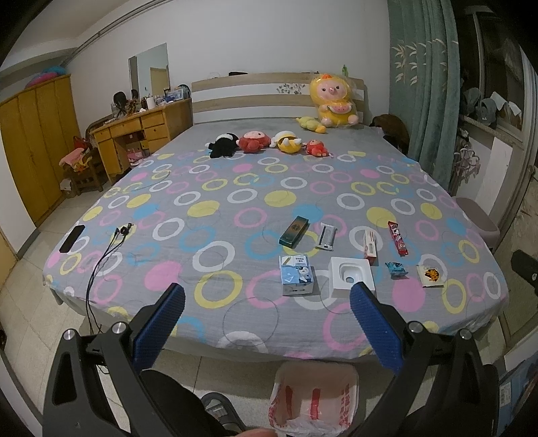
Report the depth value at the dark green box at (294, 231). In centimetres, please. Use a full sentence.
The dark green box at (294, 231) sits 55.3 cm from the camera.
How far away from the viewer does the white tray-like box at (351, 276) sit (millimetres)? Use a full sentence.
The range from the camera to the white tray-like box at (351, 276) is 437 mm.
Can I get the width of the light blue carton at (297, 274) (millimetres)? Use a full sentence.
To fit around the light blue carton at (297, 274), the fingers should spread 68 mm.
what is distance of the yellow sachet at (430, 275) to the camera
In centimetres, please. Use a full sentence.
The yellow sachet at (430, 275) appears at a camera distance of 39.5 cm.
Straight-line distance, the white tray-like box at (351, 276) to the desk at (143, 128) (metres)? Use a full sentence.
The segment joining the white tray-like box at (351, 276) and the desk at (143, 128) has a length of 2.134 m.
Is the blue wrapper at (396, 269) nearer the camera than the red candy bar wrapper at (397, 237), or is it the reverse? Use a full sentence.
Weighing the blue wrapper at (396, 269) against the red candy bar wrapper at (397, 237) for camera distance, the nearer is the blue wrapper.
